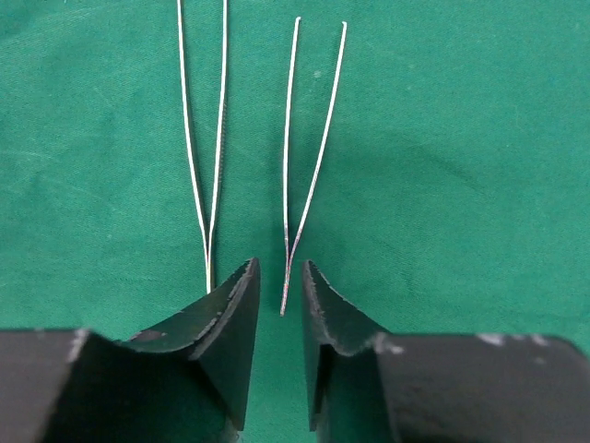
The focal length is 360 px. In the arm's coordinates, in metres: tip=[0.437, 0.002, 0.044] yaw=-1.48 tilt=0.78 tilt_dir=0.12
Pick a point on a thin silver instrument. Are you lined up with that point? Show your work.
Thin silver instrument: pixel (289, 254)
Where the gripper would land, going straight down: (285, 256)
Error right in the picture ≈ 0.002 m
Error up in the picture ≈ 0.001 m
Picture right, in the arm's axes = (cos(yaw), sin(yaw)) = (cos(-1.48), sin(-1.48)) = (0.091, -0.996)
Picture up, in the arm's axes = (-sin(yaw), cos(yaw)) = (0.996, 0.091)
Move = error right × picture right + error up × picture up = 0.002 × (0.091, -0.996) + 0.001 × (0.996, 0.091) = (0.001, -0.002) m
Goal = tip + move = (0.437, 0.002) + (0.001, -0.002) = (0.438, 0.000) m
Length of the move = √(0.001² + (-0.002)²) = 0.002 m
Lined up (within 0.02 m)? 0.002 < 0.02, so yes
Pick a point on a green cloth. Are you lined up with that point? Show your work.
Green cloth: pixel (449, 217)
Where the gripper would land, going straight down: (285, 256)
Error right in the picture ≈ 0.077 m
Error up in the picture ≈ 0.019 m
Picture right, in the arm's axes = (cos(yaw), sin(yaw)) = (cos(-1.48), sin(-1.48)) = (0.091, -0.996)
Picture up, in the arm's axes = (-sin(yaw), cos(yaw)) = (0.996, 0.091)
Move = error right × picture right + error up × picture up = 0.077 × (0.091, -0.996) + 0.019 × (0.996, 0.091) = (0.026, -0.075) m
Goal = tip + move = (0.437, 0.002) + (0.026, -0.075) = (0.463, -0.073) m
Length of the move = √(0.026² + (-0.075)²) = 0.079 m
Lined up (within 0.02 m)? 0.079 ≥ 0.02, so no
